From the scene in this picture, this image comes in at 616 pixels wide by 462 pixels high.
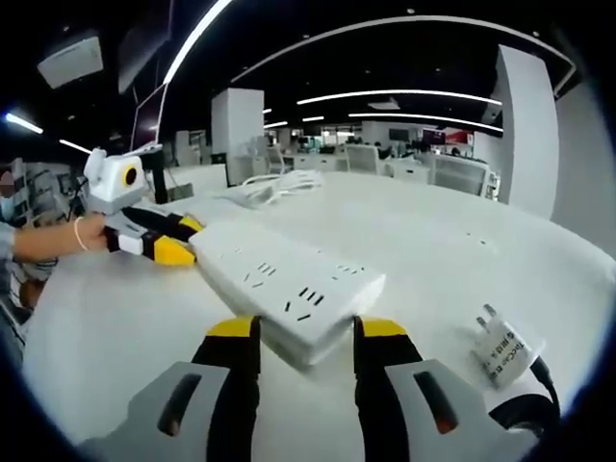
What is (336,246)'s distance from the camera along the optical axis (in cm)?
25.9

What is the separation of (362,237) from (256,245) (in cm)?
15.9

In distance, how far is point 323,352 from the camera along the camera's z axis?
0.363ft

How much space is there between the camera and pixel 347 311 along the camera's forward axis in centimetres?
11.5

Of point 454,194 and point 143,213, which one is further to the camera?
point 454,194

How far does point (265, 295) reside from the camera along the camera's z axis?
132mm

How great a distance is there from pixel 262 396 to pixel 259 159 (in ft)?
11.789

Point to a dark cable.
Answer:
(525, 409)

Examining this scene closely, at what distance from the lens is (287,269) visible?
15.5cm

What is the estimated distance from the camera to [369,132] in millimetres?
4619

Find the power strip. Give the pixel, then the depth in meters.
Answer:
[290,280], 0.142 meters

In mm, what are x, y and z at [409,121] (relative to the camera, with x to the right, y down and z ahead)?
(2655, -2776, 4228)

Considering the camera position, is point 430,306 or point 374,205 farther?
point 374,205

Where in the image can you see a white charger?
(501, 346)

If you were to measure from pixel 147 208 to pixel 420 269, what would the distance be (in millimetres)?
350

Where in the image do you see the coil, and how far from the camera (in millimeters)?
[274, 185], 453 millimeters

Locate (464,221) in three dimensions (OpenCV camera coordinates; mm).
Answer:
(339, -15, 340)

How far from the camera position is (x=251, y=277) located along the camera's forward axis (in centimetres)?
15.0

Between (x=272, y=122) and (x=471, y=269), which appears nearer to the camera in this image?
(x=471, y=269)

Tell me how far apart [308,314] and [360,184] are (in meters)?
0.614

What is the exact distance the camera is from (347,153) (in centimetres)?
227.0
